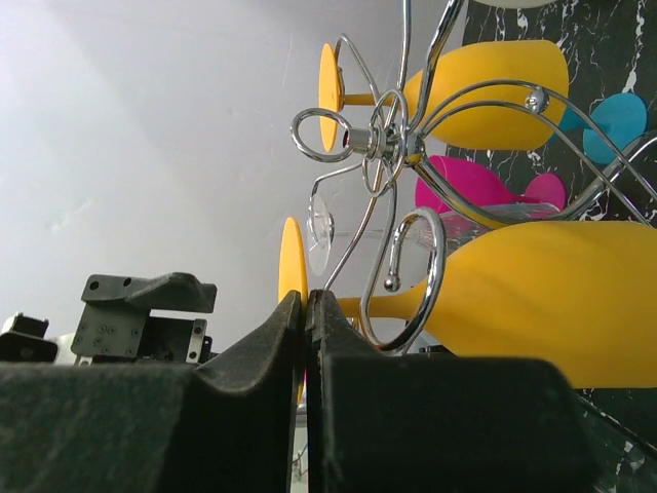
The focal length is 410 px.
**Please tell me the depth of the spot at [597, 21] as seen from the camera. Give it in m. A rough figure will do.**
Approximately 0.46m

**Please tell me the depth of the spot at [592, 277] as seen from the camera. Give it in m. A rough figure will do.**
Approximately 0.16m

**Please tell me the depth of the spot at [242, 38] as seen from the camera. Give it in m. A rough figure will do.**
Approximately 0.71m

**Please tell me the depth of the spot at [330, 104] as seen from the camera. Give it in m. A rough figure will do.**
Approximately 0.29m

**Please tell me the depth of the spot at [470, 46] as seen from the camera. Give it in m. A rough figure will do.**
Approximately 0.30m

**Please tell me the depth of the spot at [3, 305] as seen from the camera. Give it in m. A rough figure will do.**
Approximately 0.73m

